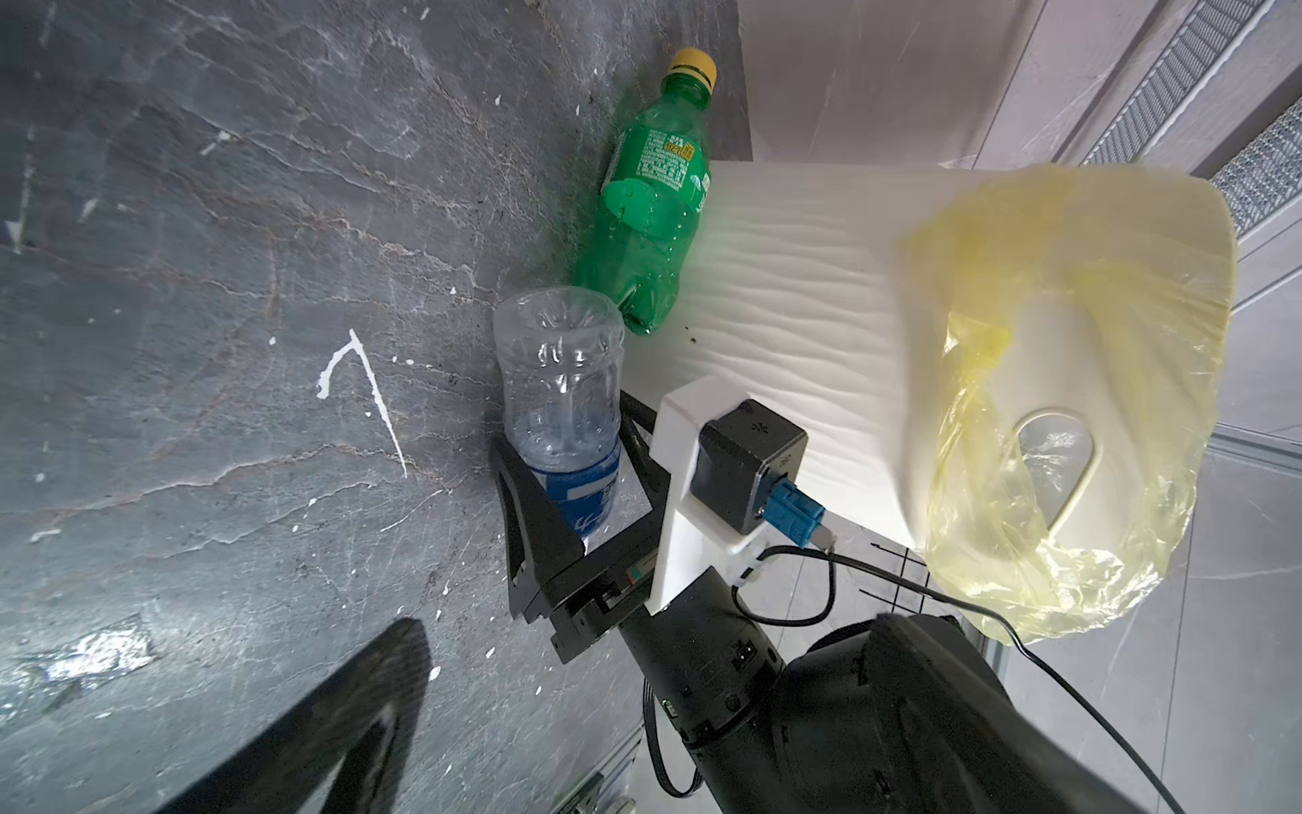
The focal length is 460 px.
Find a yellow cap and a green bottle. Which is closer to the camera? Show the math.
Yellow cap: at (694, 63), depth ≈ 27.7 cm
Green bottle: at (658, 176), depth ≈ 25.0 cm
Comparison: 25.0 < 27.7
Answer: green bottle
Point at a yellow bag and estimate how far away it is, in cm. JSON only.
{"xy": [1100, 249], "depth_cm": 21.0}
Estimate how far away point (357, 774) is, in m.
0.079
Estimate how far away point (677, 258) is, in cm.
26.8
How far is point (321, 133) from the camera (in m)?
0.143
